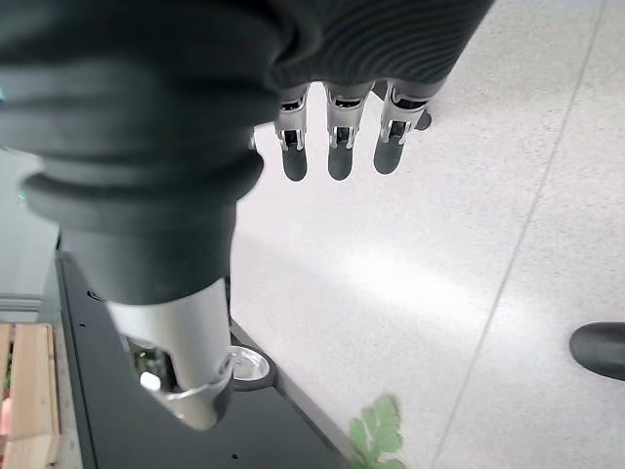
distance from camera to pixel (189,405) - 7.7 centimetres
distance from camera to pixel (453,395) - 42.9 centimetres
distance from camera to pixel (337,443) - 53.4 centimetres
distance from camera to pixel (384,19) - 6.6 centimetres
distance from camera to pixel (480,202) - 44.8 centimetres
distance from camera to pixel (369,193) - 59.6 centimetres
